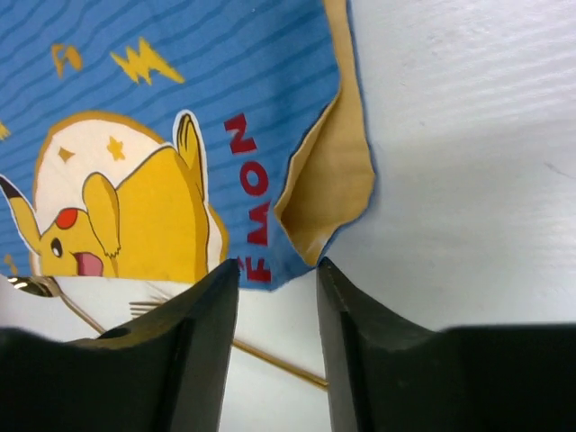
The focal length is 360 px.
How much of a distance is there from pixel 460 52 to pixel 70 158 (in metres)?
0.272

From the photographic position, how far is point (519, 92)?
127 millimetres

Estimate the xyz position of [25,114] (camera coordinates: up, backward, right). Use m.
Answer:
(0.082, -0.278, -0.209)

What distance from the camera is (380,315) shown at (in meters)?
0.086

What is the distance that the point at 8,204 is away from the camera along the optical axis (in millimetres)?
347

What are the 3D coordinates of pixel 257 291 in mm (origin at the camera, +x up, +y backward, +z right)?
(-47, -229, -20)

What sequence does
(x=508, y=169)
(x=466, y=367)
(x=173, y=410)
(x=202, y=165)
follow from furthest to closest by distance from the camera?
(x=202, y=165) → (x=508, y=169) → (x=173, y=410) → (x=466, y=367)

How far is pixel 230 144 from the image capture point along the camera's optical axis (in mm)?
189

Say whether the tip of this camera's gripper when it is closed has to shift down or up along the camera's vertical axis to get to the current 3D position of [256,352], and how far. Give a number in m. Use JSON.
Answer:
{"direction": "down", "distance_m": 0.076}

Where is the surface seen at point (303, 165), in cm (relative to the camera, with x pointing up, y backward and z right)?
(2.6, -17.1, 0.7)

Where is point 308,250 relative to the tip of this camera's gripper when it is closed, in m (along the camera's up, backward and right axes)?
(0.003, -0.026, 0.014)

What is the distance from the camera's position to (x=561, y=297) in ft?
0.479

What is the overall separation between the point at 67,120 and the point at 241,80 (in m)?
0.161

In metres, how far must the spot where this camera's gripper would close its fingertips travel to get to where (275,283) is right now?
0.045

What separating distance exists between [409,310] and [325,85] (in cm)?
11.8

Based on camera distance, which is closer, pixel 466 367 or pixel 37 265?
pixel 466 367

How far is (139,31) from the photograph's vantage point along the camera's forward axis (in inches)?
7.45

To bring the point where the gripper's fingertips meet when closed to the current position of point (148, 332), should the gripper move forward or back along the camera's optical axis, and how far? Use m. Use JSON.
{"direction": "back", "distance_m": 0.075}

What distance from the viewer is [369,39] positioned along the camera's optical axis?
0.143m

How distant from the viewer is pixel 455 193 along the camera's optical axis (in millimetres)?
150

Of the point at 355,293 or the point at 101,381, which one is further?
the point at 355,293

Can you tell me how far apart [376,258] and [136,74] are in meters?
0.169

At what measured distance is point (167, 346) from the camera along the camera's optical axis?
6.5 centimetres

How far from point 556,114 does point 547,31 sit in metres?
0.028

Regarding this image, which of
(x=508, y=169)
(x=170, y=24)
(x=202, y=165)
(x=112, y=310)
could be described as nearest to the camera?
(x=508, y=169)

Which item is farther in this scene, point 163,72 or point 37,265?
point 37,265

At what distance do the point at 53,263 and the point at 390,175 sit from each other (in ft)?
1.060
